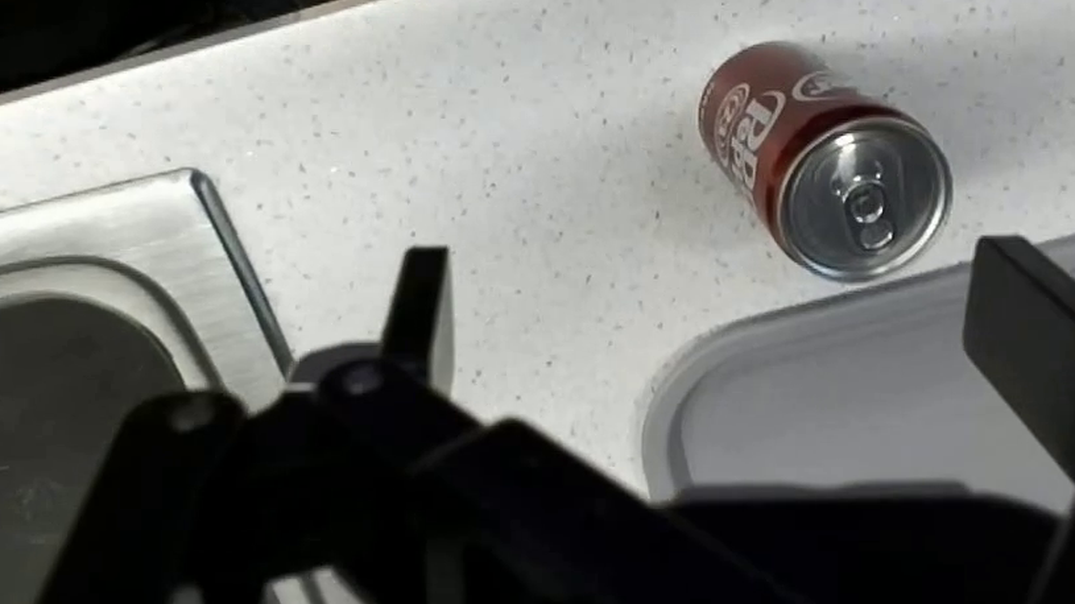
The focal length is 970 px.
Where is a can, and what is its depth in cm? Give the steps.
Pixel: (829, 157)
Endpoints: (771, 232), (863, 95)
Apparent size = sqrt((863 - 771)^2 + (232 - 95)^2) = 165 px
Real size: about 5.3 cm
Depth = focal length * real size / apparent size = 970 * 5.3 / 165 = 31.2 cm
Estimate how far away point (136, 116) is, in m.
0.388
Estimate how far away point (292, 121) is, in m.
0.393
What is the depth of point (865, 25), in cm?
39.5
